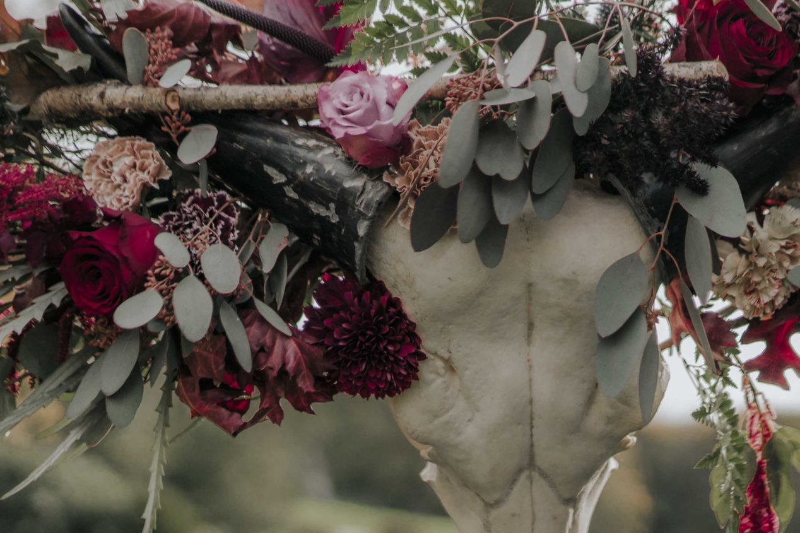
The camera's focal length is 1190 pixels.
What's the depth of the cream carnation at pixel (765, 262) in this frame? Tell me briefly. Answer: About 40.1 inches from the camera.
Quick sanity check: the birch branch at pixel (230, 95) more than 70 inches out from the camera? Yes or no? Answer: No.
What is the distance between the bleached white skull at pixel (508, 321) and the cream carnation at pixel (765, 262), measured point to point? Tell me briefly. Answer: roughly 8.9 inches
